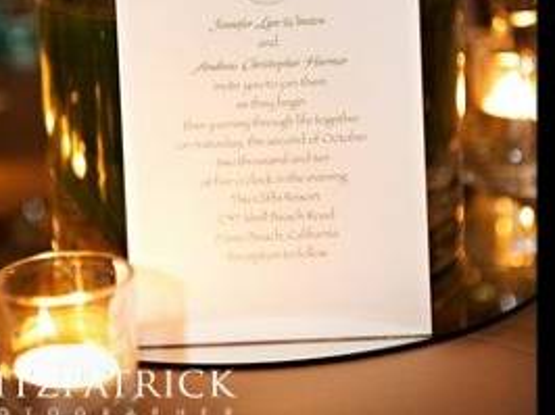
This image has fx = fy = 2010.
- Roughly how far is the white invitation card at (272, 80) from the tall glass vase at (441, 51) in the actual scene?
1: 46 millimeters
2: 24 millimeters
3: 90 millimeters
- 3
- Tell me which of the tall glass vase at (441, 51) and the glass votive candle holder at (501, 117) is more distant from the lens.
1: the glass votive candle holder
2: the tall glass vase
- 1
